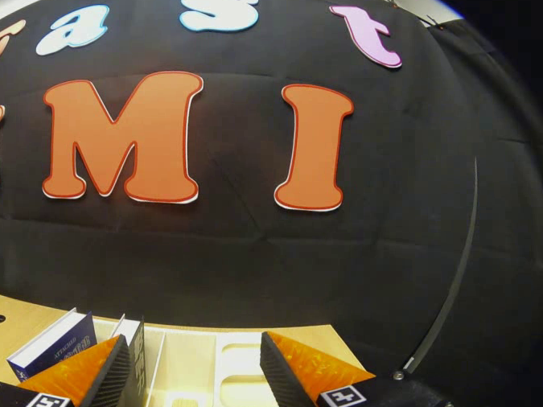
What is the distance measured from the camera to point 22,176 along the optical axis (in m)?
0.40

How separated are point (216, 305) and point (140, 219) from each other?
301 mm

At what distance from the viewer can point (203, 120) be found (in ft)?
1.60

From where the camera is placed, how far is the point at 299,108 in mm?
529

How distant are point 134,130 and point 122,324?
41.5 cm

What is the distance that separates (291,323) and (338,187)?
41.5 centimetres

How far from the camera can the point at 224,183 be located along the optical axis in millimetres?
520

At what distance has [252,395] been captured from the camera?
23.1 cm

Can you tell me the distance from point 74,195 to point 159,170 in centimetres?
21.3

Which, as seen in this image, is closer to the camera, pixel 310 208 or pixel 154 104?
pixel 154 104

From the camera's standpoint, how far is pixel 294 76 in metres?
0.52

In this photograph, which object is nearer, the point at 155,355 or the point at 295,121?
the point at 155,355

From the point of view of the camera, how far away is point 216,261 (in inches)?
21.75

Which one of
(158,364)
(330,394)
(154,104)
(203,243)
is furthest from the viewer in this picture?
(203,243)

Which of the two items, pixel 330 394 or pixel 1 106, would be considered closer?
pixel 330 394

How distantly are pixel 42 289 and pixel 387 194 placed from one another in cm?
98.9

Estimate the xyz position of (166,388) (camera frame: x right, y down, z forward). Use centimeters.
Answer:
(-15.9, 38.0, 32.5)

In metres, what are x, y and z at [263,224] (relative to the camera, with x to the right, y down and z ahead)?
(-0.017, 0.052, 0.558)

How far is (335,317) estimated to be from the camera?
665 mm

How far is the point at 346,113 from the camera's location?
55.8 cm

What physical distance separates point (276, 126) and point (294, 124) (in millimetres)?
41

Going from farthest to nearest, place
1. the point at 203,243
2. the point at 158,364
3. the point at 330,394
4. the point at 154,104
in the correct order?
1. the point at 203,243
2. the point at 154,104
3. the point at 158,364
4. the point at 330,394

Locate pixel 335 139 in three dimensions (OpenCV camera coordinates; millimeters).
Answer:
(152, -162, 560)
